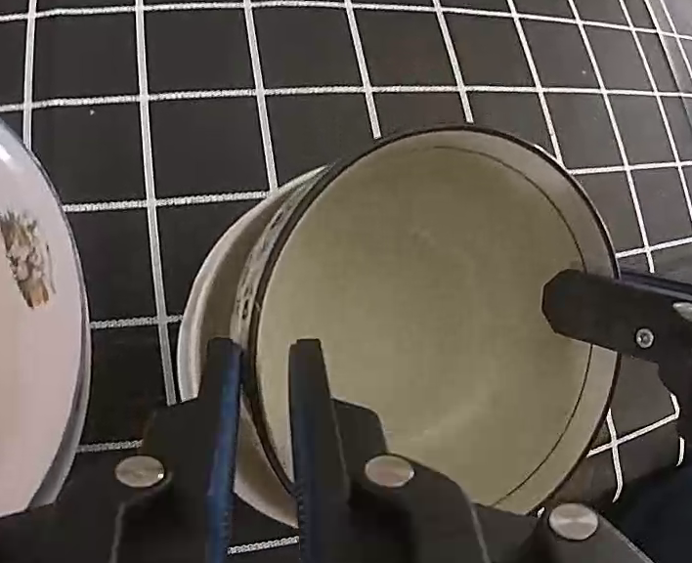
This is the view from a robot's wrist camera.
Q1. How far does the camera sit from pixel (x=44, y=178), in mm?
A1. ~168 millimeters

Q2. Give the depth of pixel (x=100, y=395) relative to the camera. In mm, please.
A2. ~196 millimeters

Q3. Pixel (x=138, y=537) is it farther from camera than pixel (x=141, y=273)? Answer yes or no.
A3. no

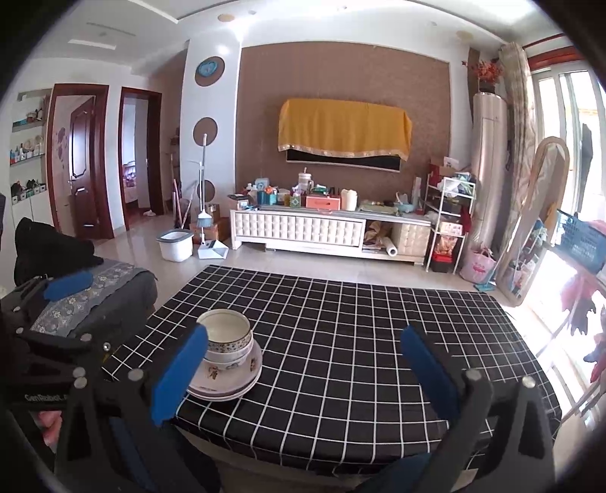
Q4. How far does the camera sit from pixel (x=400, y=197), in mm?
A4. ~1952 millimeters

Q5. Give the depth of pixel (x=271, y=399) relative to the camera. In mm, please.
A5. ~378 millimeters

Q6. Pixel (x=144, y=278) is it farther from camera than pixel (x=363, y=281)? Answer yes or no.
A6. no

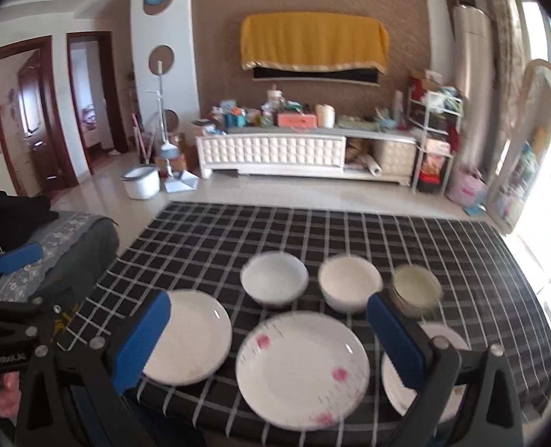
Q7. How far does the camera sit from pixel (x=438, y=99), in mm?
A7. ~1241 millimeters

Q8. Give the depth of pixel (x=341, y=392) relative to the camera. In mm, please.
A8. ~263 millimeters

Q9. Pixel (x=229, y=207) is it farther from camera than pixel (x=346, y=69)? Answer yes or no.
A9. no

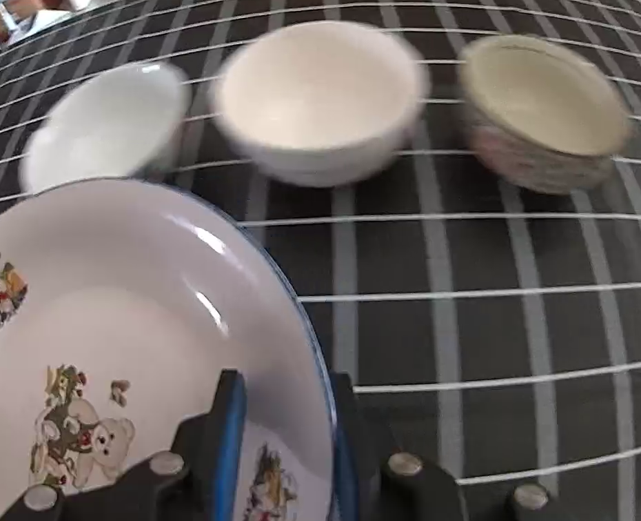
Q10. How far does the camera sit from pixel (x=13, y=282), in mm?
A10. ~140 millimeters

Q11. Give the depth of pixel (x=221, y=442) relative to the camera. In mm, please.
A11. ~84 millimeters

Q12. Pixel (x=92, y=517) is it farther from camera than pixel (x=240, y=350)? Answer yes or no.
A12. no

